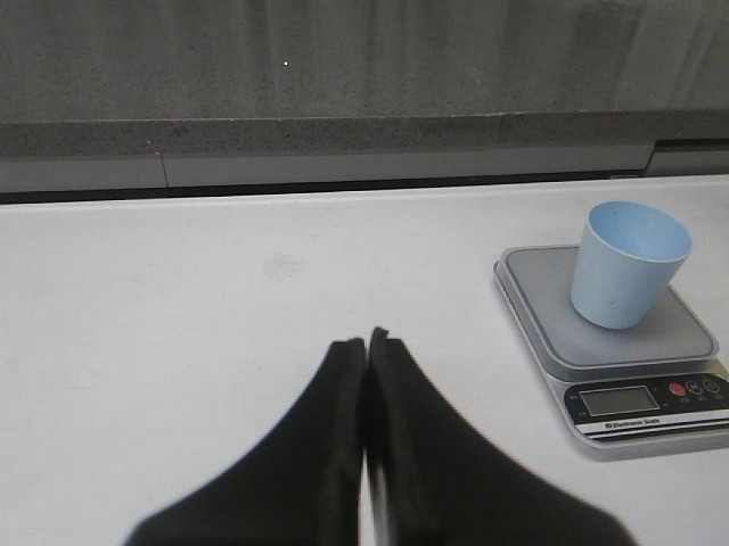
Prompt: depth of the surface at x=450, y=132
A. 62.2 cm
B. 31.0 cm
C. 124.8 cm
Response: A. 62.2 cm

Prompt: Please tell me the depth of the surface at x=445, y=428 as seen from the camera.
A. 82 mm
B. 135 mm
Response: A. 82 mm

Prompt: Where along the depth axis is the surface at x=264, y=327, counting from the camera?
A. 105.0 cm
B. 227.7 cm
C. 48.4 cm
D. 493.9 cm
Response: C. 48.4 cm

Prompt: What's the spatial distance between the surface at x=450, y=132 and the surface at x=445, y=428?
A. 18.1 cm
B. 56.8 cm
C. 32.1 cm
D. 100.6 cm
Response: B. 56.8 cm

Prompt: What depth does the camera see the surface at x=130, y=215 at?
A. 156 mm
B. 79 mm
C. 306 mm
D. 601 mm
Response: D. 601 mm

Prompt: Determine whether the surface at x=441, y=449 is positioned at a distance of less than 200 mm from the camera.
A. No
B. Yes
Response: B. Yes

